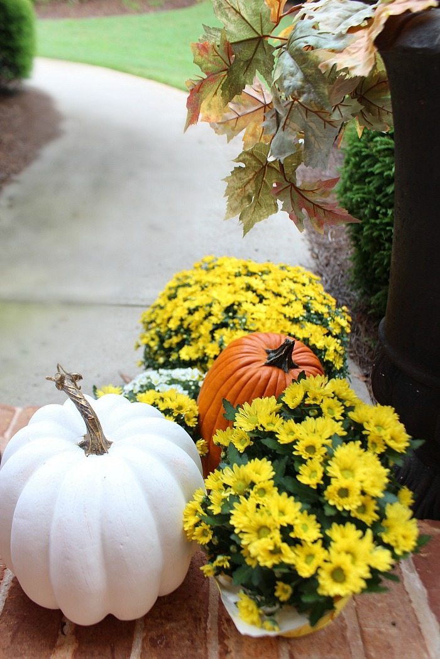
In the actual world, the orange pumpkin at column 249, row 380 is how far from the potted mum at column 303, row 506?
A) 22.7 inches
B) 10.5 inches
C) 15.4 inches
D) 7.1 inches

C

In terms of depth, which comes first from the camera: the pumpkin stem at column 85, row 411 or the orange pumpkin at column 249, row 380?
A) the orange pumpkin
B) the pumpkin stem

B

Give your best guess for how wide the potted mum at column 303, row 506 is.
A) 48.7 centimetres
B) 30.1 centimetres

B

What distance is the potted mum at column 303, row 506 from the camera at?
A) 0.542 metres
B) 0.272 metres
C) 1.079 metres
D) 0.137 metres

C

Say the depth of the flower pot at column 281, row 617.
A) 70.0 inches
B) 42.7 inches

B

